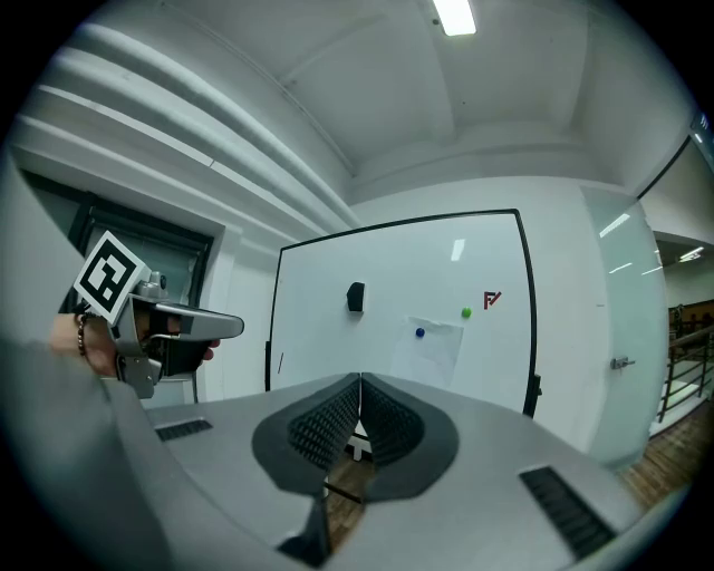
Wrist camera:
Okay, the surface at (x=497, y=239) versus the surface at (x=223, y=393): which one's closer to the camera?
It's the surface at (x=497, y=239).
For this image, determine the depth of the surface at (x=404, y=216). (in m)
It's 1.46 m away.
Find the depth of the surface at (x=455, y=195). (in m)
Approximately 1.27 m.
